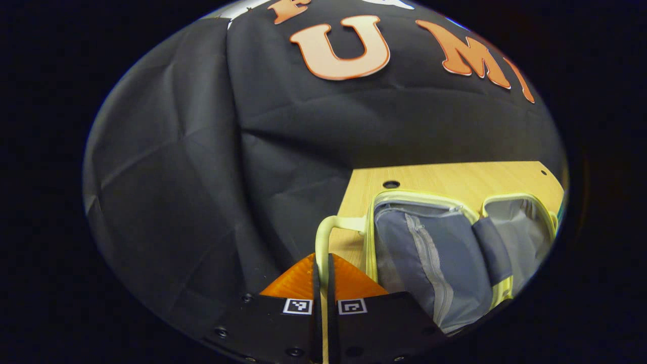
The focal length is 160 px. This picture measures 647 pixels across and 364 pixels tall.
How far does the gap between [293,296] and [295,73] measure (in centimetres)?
60.0

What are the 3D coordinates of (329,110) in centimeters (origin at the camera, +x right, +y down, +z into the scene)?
(1.9, -27.7, 48.1)

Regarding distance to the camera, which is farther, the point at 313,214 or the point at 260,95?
the point at 313,214

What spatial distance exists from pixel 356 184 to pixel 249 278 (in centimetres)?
58.9

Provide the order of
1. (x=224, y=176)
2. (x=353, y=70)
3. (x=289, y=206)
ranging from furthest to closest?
(x=289, y=206) → (x=224, y=176) → (x=353, y=70)

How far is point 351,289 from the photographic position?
78 millimetres

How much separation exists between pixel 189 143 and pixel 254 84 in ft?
1.095

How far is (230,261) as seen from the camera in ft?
1.487

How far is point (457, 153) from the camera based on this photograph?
44.7 centimetres

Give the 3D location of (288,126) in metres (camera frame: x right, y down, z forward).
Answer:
(-0.126, -0.244, 0.542)

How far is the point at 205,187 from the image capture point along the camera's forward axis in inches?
16.88

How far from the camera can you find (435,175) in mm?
477

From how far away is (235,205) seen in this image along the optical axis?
0.525 meters

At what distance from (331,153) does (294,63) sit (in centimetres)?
40.3

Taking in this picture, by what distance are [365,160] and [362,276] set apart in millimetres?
534

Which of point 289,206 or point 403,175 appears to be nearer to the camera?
point 403,175

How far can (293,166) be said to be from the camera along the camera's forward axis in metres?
0.630

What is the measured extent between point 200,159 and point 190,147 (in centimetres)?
6.3

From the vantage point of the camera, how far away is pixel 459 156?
449 mm

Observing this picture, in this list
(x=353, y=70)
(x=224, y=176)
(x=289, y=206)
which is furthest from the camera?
(x=289, y=206)

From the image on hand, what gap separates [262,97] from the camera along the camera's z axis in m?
0.479

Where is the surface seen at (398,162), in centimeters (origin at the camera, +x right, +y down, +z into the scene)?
(27.8, -9.6, 55.3)

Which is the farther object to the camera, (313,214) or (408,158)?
(313,214)
